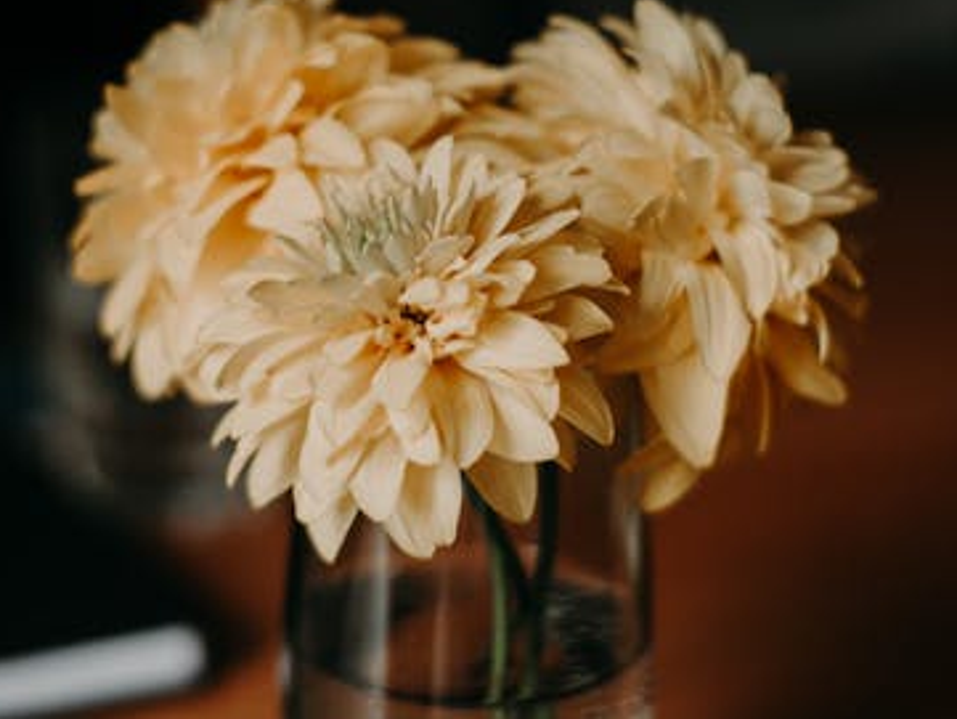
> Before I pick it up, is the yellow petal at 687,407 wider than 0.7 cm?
yep
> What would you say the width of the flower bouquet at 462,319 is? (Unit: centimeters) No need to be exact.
20 cm
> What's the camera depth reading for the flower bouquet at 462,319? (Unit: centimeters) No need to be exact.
67 cm
